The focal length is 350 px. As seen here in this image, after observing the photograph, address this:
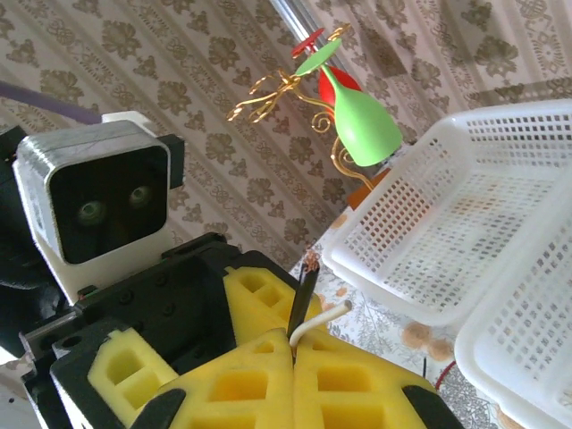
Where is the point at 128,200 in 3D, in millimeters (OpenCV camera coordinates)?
(-59, -5, 129)

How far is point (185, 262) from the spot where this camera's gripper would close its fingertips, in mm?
81

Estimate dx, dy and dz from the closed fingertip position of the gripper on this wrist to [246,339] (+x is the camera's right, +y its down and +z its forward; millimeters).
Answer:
(-20, 19, 58)

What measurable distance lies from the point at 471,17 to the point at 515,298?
41.8 centimetres

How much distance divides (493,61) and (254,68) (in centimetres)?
45.8

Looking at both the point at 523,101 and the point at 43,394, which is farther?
the point at 523,101

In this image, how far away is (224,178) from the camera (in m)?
0.770

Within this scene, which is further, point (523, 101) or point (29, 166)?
point (523, 101)

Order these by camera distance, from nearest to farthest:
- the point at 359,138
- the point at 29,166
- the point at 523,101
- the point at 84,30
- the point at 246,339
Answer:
the point at 29,166
the point at 246,339
the point at 359,138
the point at 523,101
the point at 84,30

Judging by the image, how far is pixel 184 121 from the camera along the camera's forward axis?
71.6 cm

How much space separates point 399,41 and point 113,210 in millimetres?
662

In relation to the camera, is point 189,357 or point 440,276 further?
point 440,276

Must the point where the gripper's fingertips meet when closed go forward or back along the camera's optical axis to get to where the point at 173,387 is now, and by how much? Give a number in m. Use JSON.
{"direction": "back", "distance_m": 0.029}

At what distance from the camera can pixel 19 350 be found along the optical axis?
20.4cm

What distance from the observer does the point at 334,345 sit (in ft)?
0.260

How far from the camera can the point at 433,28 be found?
570 mm

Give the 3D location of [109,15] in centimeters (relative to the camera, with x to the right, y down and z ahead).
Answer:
(-32.8, -36.4, 63.2)

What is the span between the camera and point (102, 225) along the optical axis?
127 millimetres

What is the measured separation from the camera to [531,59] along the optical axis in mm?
496

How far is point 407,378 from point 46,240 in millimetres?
124

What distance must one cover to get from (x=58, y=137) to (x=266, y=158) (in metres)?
0.697

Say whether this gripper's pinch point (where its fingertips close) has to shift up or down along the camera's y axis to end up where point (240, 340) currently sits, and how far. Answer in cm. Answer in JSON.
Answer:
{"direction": "down", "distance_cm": 2.1}

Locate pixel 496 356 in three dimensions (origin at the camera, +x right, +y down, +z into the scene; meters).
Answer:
(0.191, 0.130, 0.316)

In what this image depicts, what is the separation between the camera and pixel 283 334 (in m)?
0.086

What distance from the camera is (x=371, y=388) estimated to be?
6.7 cm

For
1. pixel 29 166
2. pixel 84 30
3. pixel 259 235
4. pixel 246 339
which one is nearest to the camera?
pixel 29 166

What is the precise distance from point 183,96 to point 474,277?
61.5 cm
